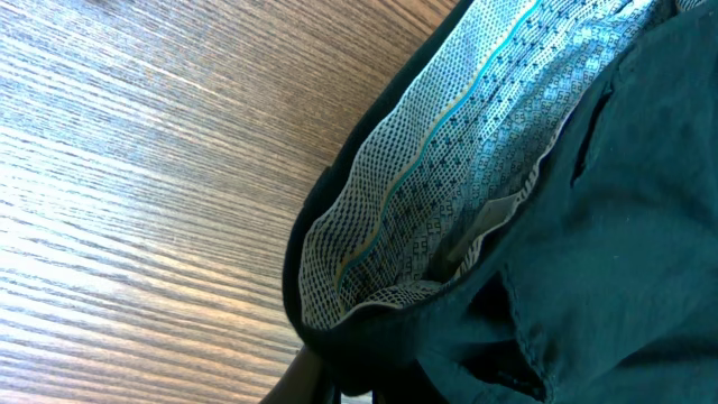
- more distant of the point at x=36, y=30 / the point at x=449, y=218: The point at x=449, y=218.
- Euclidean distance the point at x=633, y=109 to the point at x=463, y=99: 0.103 m.
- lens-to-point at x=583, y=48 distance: 0.157 m.
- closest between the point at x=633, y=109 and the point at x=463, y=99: The point at x=463, y=99.
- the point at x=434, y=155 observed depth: 0.146 m.
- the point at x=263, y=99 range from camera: 0.132 m.
